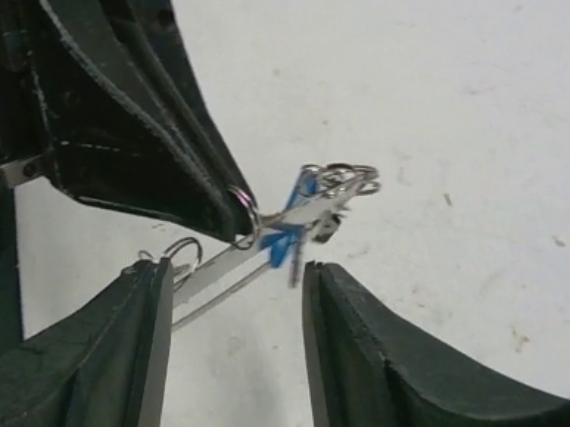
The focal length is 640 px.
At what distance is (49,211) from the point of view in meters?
0.500

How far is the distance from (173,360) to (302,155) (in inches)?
8.05

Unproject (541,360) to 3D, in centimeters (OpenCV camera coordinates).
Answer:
(18.4, 10.6, 47.3)

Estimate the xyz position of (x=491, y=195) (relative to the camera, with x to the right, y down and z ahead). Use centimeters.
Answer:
(17.1, -1.6, 54.3)

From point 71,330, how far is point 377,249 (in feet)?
1.389

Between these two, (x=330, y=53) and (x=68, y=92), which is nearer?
(x=68, y=92)

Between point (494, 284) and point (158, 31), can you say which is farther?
point (494, 284)

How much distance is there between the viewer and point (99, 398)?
79mm

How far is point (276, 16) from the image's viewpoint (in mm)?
629

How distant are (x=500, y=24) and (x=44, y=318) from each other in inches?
20.08

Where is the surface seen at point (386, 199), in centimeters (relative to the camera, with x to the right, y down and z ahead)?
(8.3, -1.2, 53.2)

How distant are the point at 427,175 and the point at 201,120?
0.365 meters

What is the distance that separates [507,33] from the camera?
2.109 ft

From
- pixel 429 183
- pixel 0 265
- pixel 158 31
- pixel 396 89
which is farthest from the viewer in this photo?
pixel 396 89

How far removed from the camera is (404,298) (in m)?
0.488

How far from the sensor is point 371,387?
79 mm

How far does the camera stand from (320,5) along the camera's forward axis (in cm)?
64.2

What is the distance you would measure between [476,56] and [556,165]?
134 millimetres

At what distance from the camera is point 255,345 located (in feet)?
1.507

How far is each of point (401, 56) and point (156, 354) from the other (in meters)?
0.538

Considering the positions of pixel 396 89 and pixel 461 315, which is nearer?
pixel 461 315

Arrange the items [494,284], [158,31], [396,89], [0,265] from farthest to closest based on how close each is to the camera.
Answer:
[396,89] → [494,284] → [0,265] → [158,31]

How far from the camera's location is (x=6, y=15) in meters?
0.206
